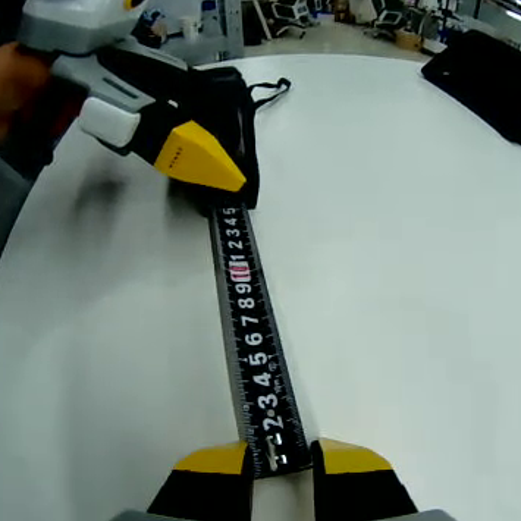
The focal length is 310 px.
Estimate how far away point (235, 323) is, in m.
0.14
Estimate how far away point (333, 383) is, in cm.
13.8
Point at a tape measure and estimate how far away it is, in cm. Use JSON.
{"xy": [263, 394], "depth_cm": 12.5}
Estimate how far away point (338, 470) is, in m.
0.08
